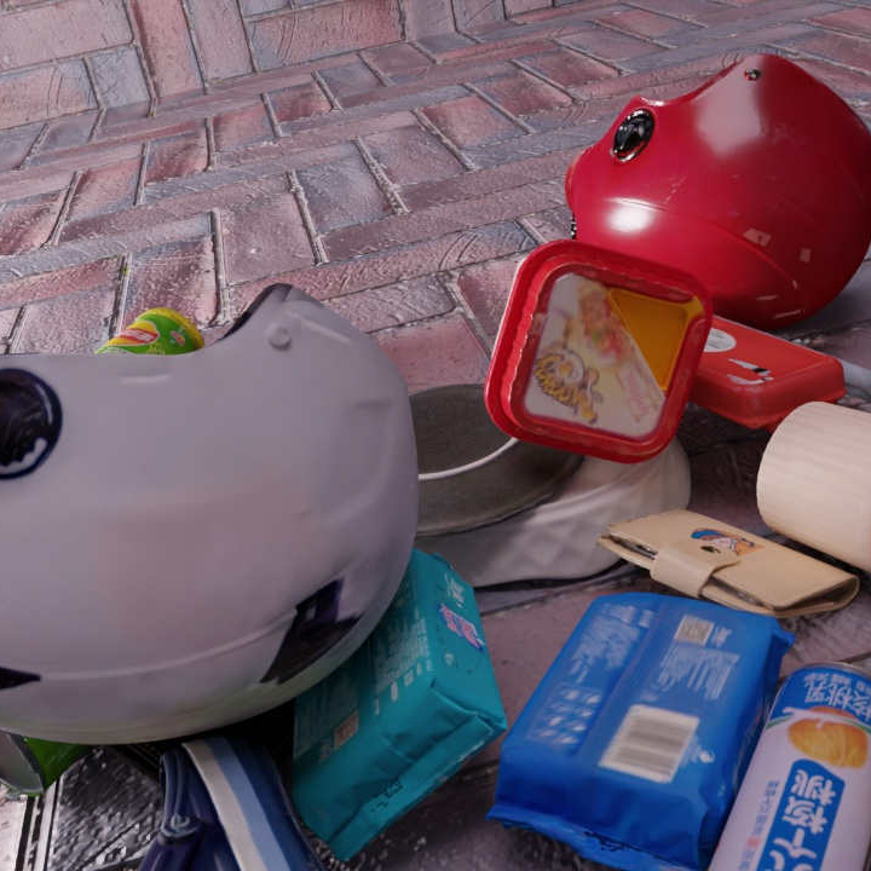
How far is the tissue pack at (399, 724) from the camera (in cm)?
51.2
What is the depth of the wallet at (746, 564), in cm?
59.1
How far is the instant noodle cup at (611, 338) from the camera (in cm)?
66.5
